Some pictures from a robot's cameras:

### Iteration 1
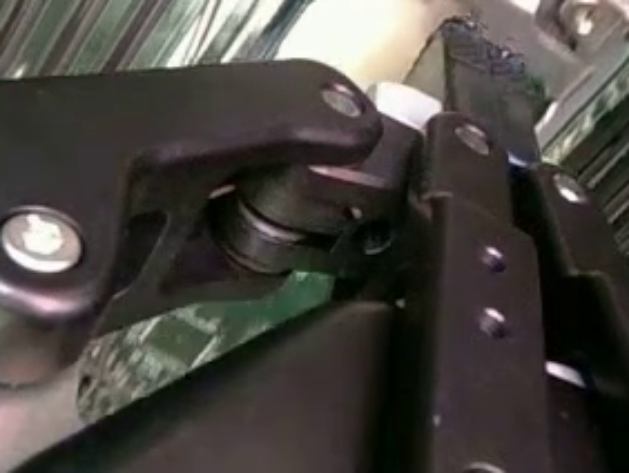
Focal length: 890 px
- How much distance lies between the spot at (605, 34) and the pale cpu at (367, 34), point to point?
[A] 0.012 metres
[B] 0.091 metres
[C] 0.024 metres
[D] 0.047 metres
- D
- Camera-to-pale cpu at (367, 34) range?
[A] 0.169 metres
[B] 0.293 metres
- A
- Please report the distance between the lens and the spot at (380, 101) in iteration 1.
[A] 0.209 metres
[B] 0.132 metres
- B

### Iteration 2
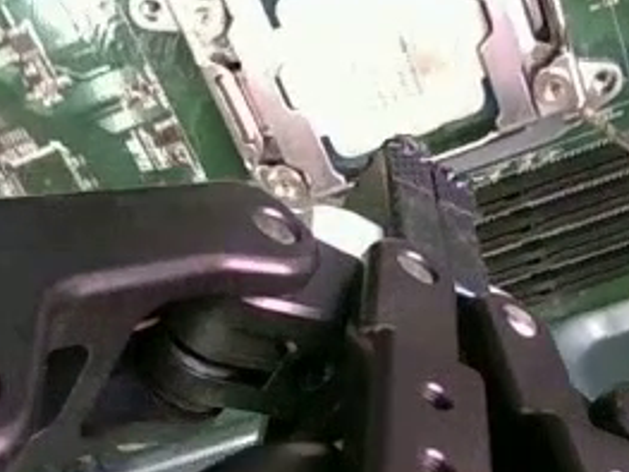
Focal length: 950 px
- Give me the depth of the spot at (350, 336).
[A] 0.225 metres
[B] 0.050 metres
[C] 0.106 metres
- C
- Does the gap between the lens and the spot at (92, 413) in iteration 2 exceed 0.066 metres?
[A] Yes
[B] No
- A

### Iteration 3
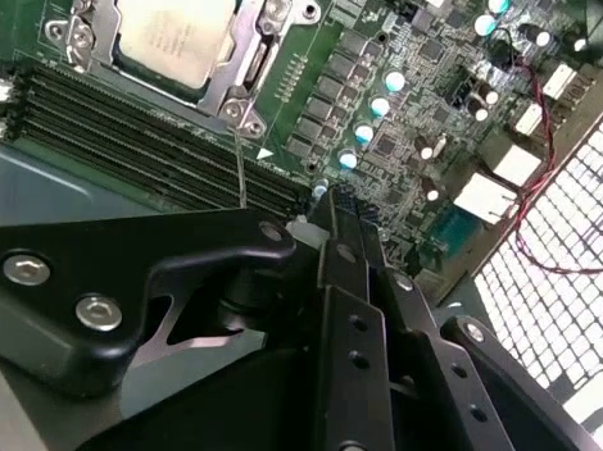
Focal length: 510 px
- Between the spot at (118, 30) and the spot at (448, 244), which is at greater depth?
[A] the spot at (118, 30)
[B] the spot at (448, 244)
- B

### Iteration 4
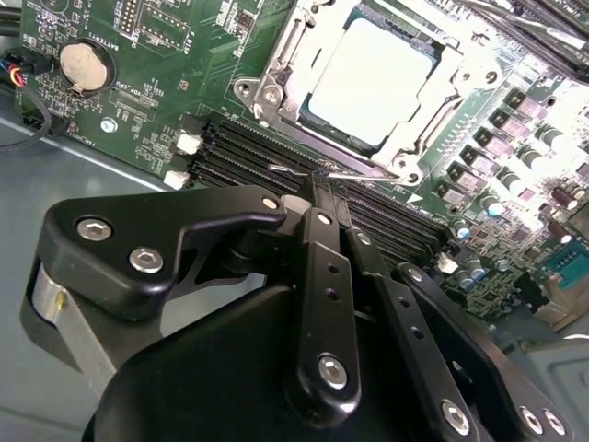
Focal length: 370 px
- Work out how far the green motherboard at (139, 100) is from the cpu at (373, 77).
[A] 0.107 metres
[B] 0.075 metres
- A
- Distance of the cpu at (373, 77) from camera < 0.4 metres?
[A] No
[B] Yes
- B
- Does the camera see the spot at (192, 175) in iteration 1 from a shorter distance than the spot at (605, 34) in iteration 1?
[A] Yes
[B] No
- A

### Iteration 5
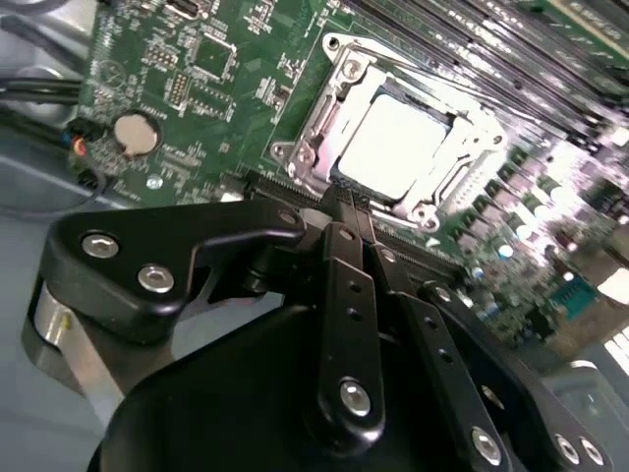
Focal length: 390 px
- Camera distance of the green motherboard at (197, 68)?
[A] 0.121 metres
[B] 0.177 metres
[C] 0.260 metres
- B
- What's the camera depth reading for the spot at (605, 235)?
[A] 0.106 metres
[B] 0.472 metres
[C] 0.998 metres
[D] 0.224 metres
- D
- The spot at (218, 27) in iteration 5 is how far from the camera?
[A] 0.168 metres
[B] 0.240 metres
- A
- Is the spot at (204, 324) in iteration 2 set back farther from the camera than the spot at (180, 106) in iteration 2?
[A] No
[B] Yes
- A

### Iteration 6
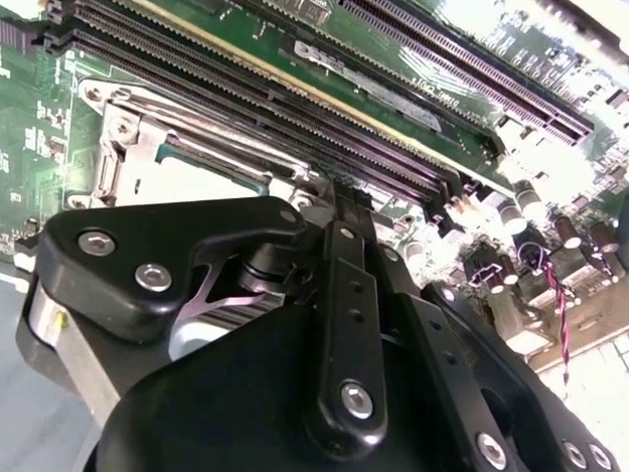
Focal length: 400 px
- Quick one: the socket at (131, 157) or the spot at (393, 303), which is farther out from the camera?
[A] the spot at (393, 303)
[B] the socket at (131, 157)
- B
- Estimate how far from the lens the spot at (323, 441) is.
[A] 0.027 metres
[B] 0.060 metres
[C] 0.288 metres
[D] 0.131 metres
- B
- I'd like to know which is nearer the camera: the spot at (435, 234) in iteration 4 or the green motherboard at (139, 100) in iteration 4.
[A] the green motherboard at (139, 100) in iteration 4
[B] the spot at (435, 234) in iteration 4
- A
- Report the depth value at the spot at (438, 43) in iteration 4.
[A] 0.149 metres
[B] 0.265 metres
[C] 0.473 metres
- A
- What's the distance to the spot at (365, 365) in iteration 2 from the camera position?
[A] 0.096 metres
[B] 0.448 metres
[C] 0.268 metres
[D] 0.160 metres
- A
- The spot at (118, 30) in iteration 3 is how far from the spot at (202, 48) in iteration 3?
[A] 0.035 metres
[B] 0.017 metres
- A
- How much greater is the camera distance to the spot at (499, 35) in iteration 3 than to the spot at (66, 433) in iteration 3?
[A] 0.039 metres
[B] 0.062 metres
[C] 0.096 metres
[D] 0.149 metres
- D
